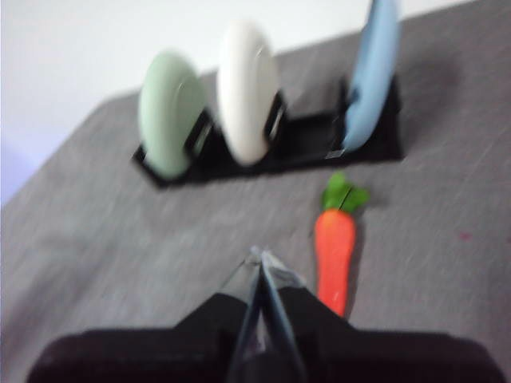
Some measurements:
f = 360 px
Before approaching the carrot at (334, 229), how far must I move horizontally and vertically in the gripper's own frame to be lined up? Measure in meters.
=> 0.076 m to the right, 0.102 m down.
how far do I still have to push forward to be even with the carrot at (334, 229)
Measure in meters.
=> 0.221 m.
